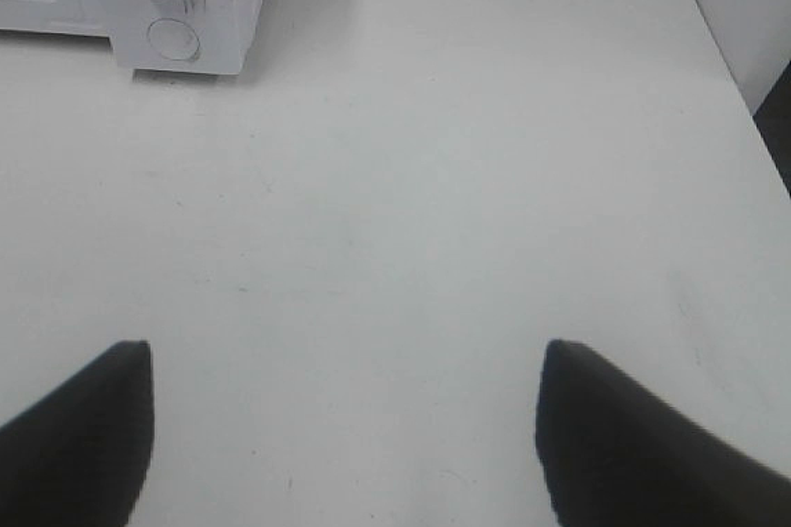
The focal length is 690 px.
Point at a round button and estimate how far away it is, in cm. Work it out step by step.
Pixel: (173, 37)
Opposite edges: (148, 40), (198, 40)
Size in pixels = 198 - 148 = 50 px
Actual size: about 3.6 cm
Depth = focal length * actual size / size in pixels = 690 * 3.6 / 50 = 49.7 cm
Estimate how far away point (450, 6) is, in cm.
61.5
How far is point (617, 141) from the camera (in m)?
0.514
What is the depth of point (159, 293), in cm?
41.2
